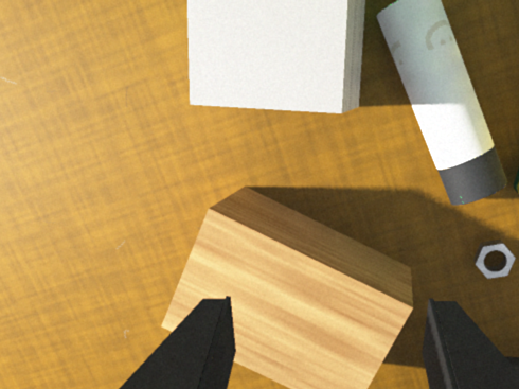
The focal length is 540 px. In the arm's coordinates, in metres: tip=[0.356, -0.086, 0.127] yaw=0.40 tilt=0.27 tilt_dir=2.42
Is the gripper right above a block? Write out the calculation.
Block: at (297, 297)
Spot straight below the gripper: (360, 223)
Error right in the picture ≈ -0.018 m
Error up in the picture ≈ -0.016 m
Picture right, in the arm's axes = (cos(yaw), sin(yaw)) = (cos(0.40), sin(0.40)) = (0.921, 0.389)
Picture up, in the arm's axes = (-sin(yaw), cos(yaw)) = (-0.389, 0.921)
Move = error right × picture right + error up × picture up = -0.018 × (0.921, 0.389) + (-0.016) × (-0.389, 0.921) = (-0.010, -0.022) m
New position = tip + move = (0.356, -0.086) + (-0.010, -0.022) = (0.346, -0.108) m
Length of the move = √((-0.010)² + (-0.022)²) = 0.024 m
Lined up (within 0.02 m)? 0.024 ≥ 0.02, so no
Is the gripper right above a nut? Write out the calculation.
Nut: at (499, 268)
Spot straight below the gripper: (360, 223)
Error right in the picture ≈ 0.055 m
Error up in the picture ≈ -0.014 m
Picture right, in the arm's axes = (cos(yaw), sin(yaw)) = (cos(0.40), sin(0.40)) = (0.921, 0.389)
Picture up, in the arm's axes = (-sin(yaw), cos(yaw)) = (-0.389, 0.921)
Move = error right × picture right + error up × picture up = 0.055 × (0.921, 0.389) + (-0.014) × (-0.389, 0.921) = (0.056, 0.009) m
New position = tip + move = (0.356, -0.086) + (0.056, 0.009) = (0.412, -0.077) m
Length of the move = √(0.056² + 0.009²) = 0.057 m
Lined up (within 0.02 m)? 0.057 ≥ 0.02, so no
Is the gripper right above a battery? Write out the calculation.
Battery: at (443, 99)
Spot straight below the gripper: (360, 223)
Error right in the picture ≈ 0.028 m
Error up in the picture ≈ 0.048 m
Picture right, in the arm's axes = (cos(yaw), sin(yaw)) = (cos(0.40), sin(0.40)) = (0.921, 0.389)
Picture up, in the arm's axes = (-sin(yaw), cos(yaw)) = (-0.389, 0.921)
Move = error right × picture right + error up × picture up = 0.028 × (0.921, 0.389) + 0.048 × (-0.389, 0.921) = (0.007, 0.055) m
New position = tip + move = (0.356, -0.086) + (0.007, 0.055) = (0.363, -0.031) m
Length of the move = √(0.007² + 0.055²) = 0.055 m
Lined up (within 0.02 m)? 0.055 ≥ 0.02, so no
